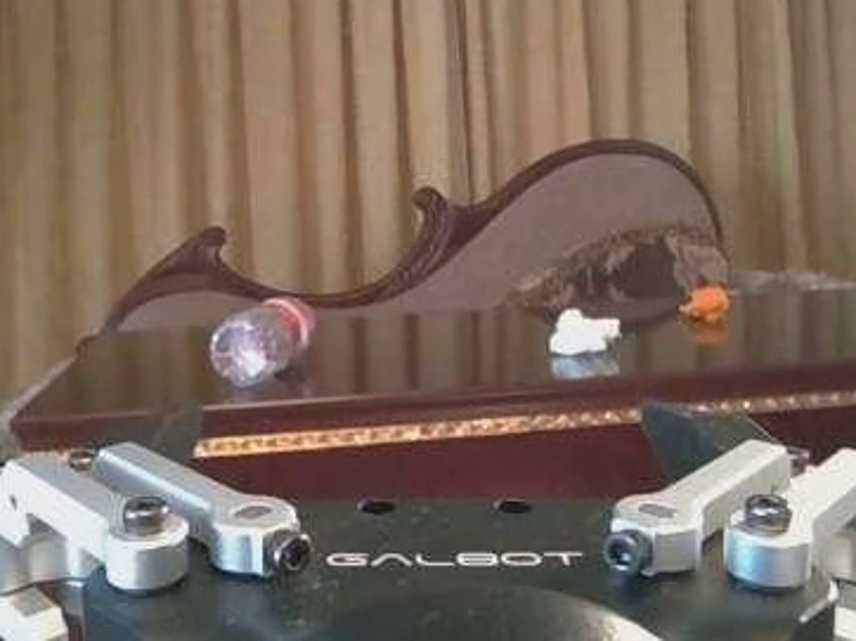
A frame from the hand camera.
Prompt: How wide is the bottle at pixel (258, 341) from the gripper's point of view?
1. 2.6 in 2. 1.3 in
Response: 1.

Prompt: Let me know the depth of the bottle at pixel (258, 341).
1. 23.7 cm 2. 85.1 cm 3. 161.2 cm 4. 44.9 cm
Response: 2.

